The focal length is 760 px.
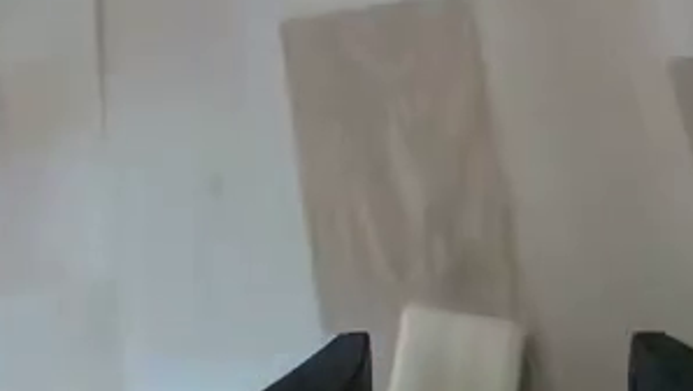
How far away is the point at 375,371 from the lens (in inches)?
6.34

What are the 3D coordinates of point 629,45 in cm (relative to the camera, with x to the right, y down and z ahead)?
(6.8, -3.6, 17.8)

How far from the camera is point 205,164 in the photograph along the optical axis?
0.585ft

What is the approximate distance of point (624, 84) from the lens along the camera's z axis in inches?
6.88

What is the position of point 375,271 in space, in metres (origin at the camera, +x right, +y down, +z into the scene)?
(0.007, 0.017, 0.167)

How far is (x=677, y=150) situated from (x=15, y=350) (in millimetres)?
155

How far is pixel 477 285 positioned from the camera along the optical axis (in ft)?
0.54

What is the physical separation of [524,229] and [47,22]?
12.5 cm

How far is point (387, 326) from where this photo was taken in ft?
0.54

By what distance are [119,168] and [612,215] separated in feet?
0.37

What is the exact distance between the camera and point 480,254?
16.6 cm

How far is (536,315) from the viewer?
161mm

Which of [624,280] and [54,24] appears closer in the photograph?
[624,280]

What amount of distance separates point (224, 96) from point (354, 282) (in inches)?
2.14

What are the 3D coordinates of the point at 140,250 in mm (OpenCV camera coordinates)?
(-45, 12, 174)

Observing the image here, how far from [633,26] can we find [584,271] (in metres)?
0.06

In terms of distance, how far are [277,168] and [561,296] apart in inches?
2.77

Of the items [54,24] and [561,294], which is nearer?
[561,294]

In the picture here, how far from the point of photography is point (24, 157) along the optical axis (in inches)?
7.19

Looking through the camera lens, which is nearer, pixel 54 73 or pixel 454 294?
pixel 454 294

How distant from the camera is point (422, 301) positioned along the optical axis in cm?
16.5
